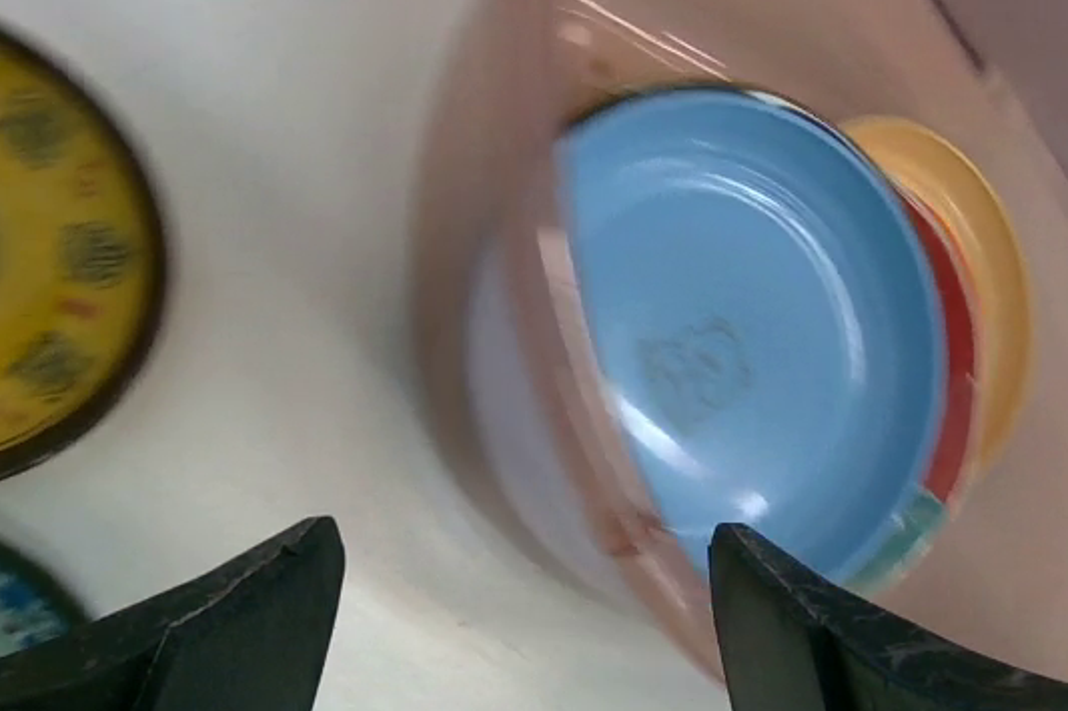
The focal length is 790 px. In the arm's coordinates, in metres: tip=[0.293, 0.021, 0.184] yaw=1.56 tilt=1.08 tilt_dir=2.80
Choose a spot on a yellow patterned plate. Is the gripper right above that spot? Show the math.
Yellow patterned plate: pixel (15, 241)
Spot straight below the gripper: (306, 536)
Gap right in the picture ≈ -0.097 m
Gap up in the picture ≈ 0.095 m
Picture right, in the arm's axes = (cos(yaw), sin(yaw)) = (cos(1.56), sin(1.56)) = (0.011, 1.000)
Picture up, in the arm's axes = (-sin(yaw), cos(yaw)) = (-1.000, 0.011)
Move = gap right × picture right + gap up × picture up = -0.097 × (0.011, 1.000) + 0.095 × (-1.000, 0.011) = (-0.096, -0.096) m
Goal = tip + move = (0.293, 0.021) + (-0.096, -0.096) = (0.197, -0.075) m
Distance to move = √((-0.096)² + (-0.096)²) = 0.136 m
Lined up (within 0.02 m)? 0.136 ≥ 0.02, so no
